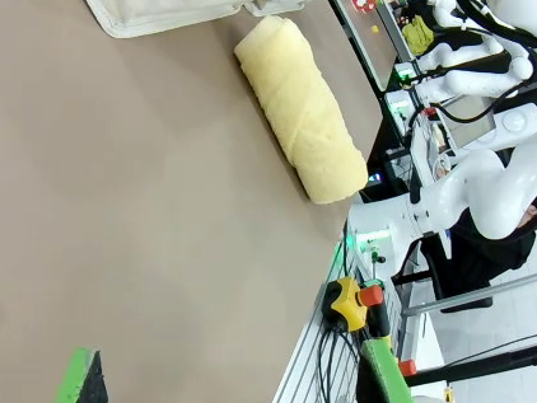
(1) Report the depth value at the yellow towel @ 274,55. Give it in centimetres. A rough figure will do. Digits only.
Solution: 47
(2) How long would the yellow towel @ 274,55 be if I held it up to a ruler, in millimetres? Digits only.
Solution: 218
